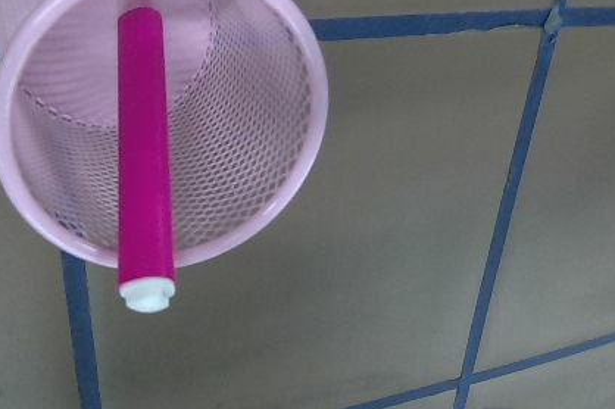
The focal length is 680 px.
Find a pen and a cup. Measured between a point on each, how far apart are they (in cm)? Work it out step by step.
Pen: pixel (141, 153), depth: about 19.5 cm
Cup: pixel (299, 125), depth: about 20.4 cm
Difference across the image: about 4.6 cm
Depth difference = 20.4 - 19.5 = 0.9 cm
Distance = sqrt(difference across the image^2 + depth difference^2) = sqrt(4.6^2 + 0.9^2) = 4.7 cm
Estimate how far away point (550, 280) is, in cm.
44.1
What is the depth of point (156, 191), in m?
0.189
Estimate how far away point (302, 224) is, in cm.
34.2
